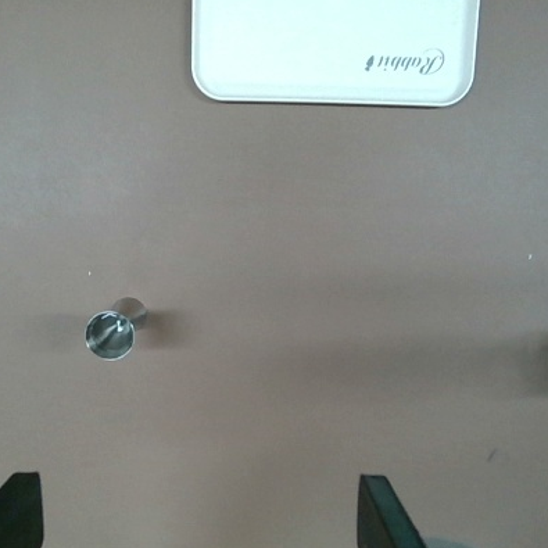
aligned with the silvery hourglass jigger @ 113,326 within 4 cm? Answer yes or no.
No.
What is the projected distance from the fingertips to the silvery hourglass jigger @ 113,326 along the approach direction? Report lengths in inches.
13.9 in.
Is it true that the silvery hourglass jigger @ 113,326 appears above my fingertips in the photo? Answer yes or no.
Yes.
